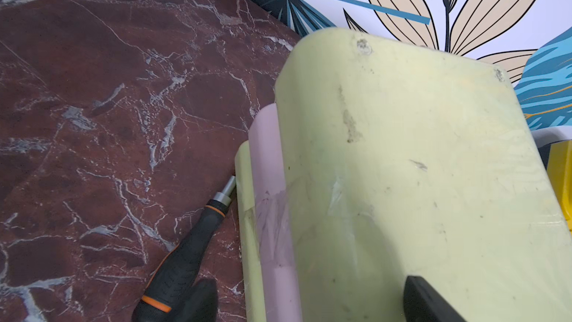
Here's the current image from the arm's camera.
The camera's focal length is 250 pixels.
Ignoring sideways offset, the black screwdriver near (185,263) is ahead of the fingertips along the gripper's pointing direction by 10 cm.
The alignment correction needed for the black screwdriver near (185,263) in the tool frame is 12 cm to the left and 11 cm down.
